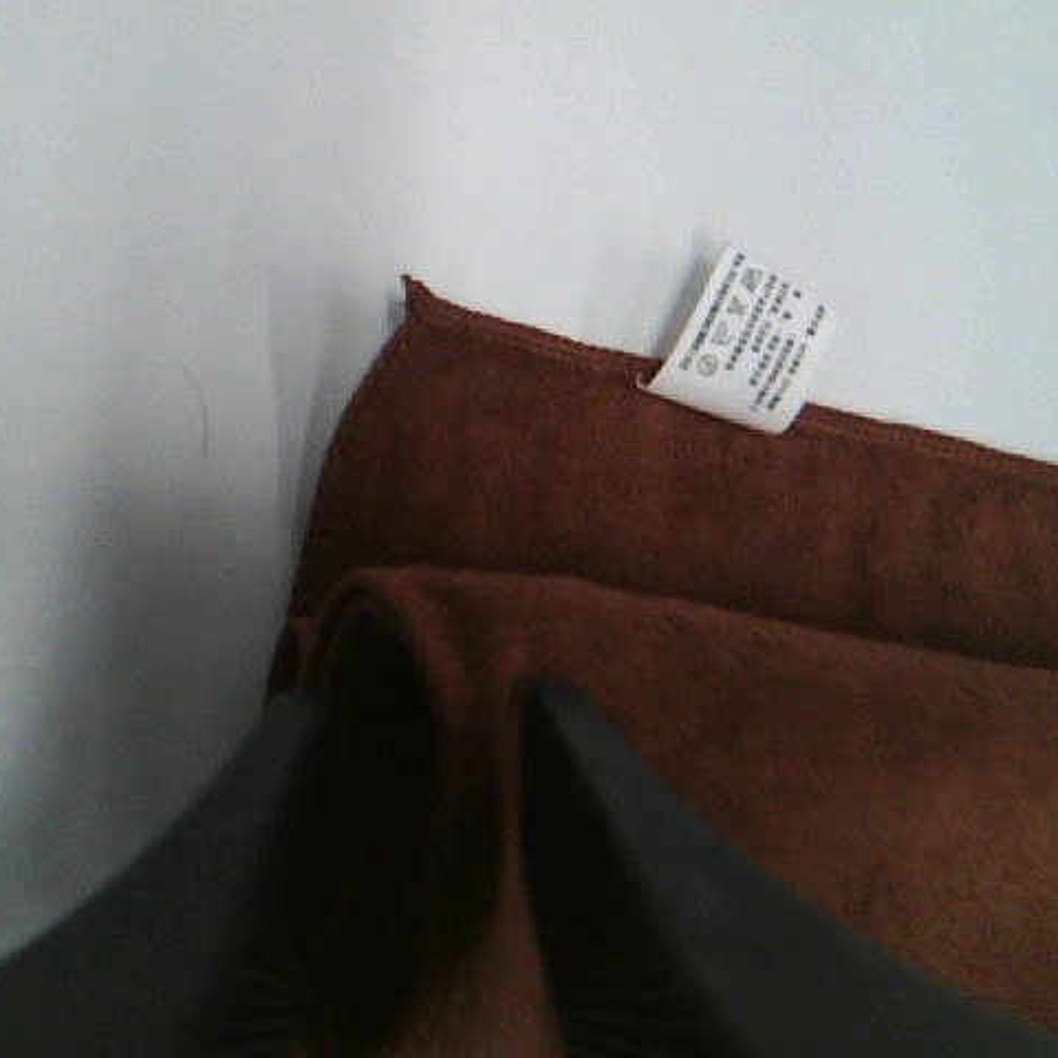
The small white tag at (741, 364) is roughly 1.0 in across.
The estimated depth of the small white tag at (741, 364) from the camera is 7.7 in.
